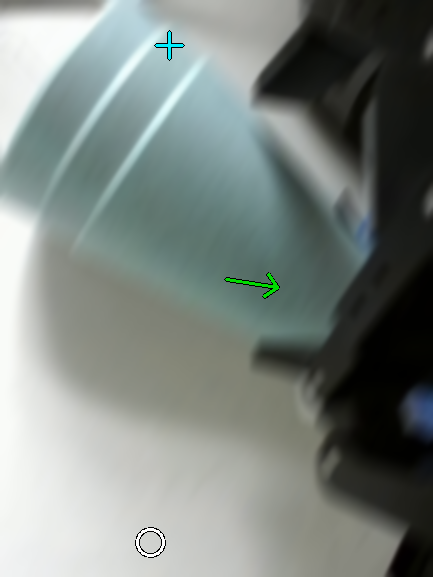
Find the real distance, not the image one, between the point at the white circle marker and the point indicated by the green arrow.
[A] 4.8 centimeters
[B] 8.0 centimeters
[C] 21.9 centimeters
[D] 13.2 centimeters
[D]
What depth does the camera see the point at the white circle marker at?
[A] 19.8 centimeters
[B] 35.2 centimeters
[A]
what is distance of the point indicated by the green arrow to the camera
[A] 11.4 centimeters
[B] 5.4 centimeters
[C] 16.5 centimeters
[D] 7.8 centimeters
[C]
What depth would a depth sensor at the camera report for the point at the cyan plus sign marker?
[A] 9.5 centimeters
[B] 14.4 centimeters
[B]
